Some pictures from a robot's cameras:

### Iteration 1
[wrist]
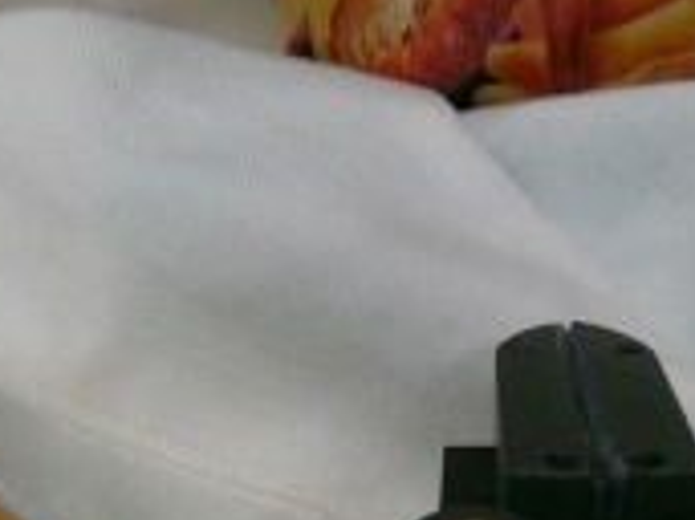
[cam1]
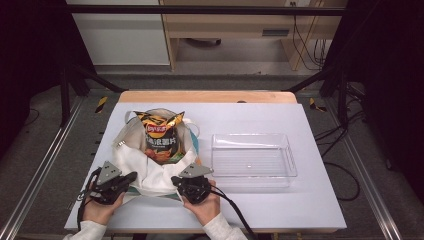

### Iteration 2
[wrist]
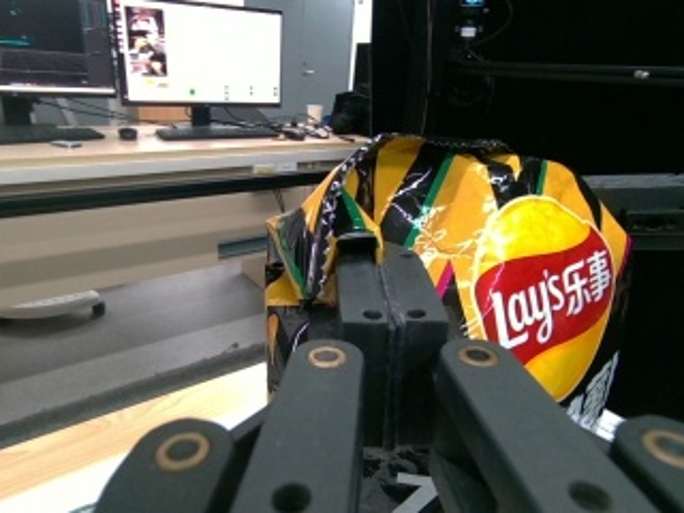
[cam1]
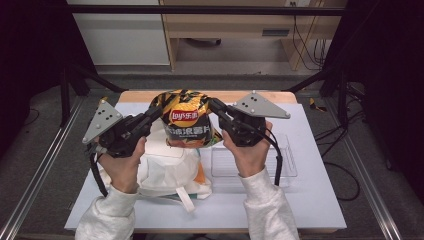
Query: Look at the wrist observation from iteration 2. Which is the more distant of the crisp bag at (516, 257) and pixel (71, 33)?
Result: Pixel (71, 33).
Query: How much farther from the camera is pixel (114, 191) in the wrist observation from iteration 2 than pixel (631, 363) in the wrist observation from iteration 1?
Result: 939 mm.
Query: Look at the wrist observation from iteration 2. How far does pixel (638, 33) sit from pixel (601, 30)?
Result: 82 mm.
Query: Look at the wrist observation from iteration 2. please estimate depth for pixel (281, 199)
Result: 1566 mm.
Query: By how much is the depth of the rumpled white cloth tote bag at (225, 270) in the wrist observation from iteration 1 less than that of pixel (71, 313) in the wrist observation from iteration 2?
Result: 1673 mm.
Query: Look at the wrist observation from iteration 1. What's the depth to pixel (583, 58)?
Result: 153 mm.
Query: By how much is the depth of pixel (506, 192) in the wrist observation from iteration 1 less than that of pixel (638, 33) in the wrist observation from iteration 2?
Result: 920 mm.
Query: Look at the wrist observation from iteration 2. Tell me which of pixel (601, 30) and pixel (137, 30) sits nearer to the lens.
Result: Pixel (601, 30).
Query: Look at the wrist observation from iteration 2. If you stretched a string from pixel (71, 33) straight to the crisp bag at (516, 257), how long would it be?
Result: 1753 mm.
